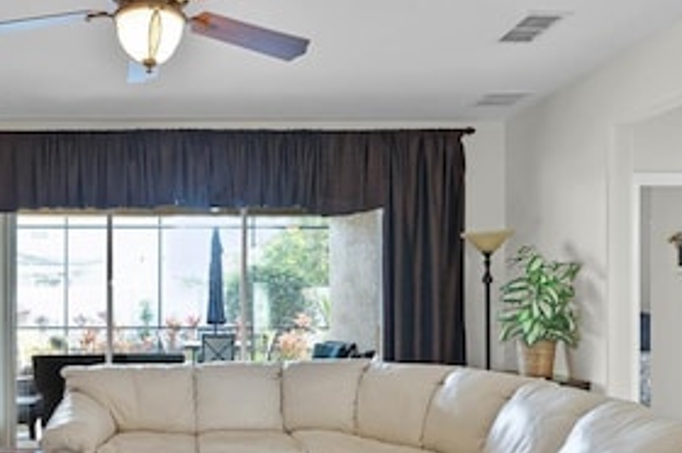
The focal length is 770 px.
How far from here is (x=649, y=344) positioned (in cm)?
636

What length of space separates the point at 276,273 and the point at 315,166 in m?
0.93

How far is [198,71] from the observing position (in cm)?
485

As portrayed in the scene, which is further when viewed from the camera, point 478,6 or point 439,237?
point 439,237

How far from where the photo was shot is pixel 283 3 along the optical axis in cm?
385

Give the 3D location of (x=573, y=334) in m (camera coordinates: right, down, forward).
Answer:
(1.51, 0.74, 5.40)

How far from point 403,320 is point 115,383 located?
259cm

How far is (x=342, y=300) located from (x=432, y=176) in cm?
123

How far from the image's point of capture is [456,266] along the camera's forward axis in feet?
21.0

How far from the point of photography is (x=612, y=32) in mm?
4618

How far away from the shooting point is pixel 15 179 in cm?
580

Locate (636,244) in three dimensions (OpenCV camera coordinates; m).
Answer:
(1.77, 0.14, 5.11)

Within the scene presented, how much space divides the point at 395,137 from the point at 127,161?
2.15 m

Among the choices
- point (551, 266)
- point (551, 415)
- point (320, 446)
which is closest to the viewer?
point (551, 415)

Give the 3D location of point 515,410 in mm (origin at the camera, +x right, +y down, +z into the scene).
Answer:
(791, 865, 3684)

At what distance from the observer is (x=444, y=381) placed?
4473mm

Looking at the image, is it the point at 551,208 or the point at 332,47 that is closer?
the point at 332,47

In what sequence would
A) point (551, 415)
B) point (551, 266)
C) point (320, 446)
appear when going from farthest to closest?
point (551, 266) > point (320, 446) > point (551, 415)

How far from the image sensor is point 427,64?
497 cm

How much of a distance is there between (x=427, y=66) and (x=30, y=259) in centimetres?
344

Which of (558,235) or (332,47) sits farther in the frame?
(558,235)

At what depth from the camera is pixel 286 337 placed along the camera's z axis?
6.38m

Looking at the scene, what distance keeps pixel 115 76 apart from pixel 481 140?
3.12 m
